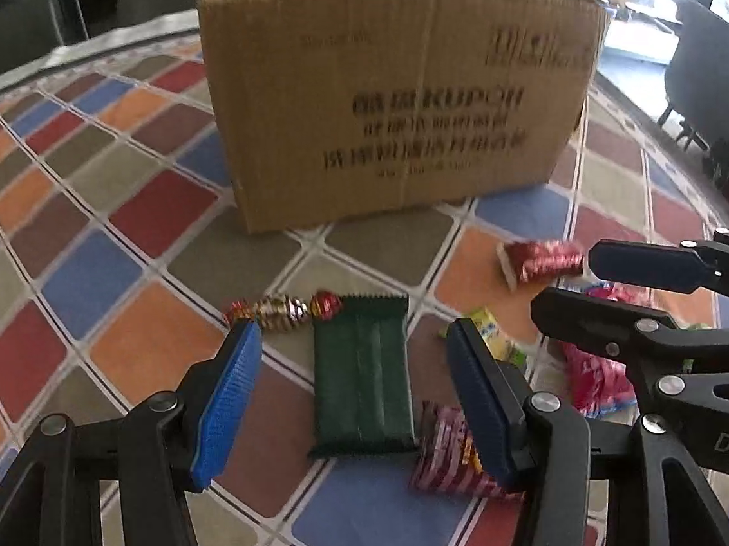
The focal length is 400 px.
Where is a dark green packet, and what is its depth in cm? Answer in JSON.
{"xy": [363, 393], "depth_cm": 17.5}
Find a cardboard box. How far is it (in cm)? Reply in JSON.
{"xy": [374, 79], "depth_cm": 17.9}
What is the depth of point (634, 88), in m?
2.039
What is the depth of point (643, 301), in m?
0.217
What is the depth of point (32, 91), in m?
0.417
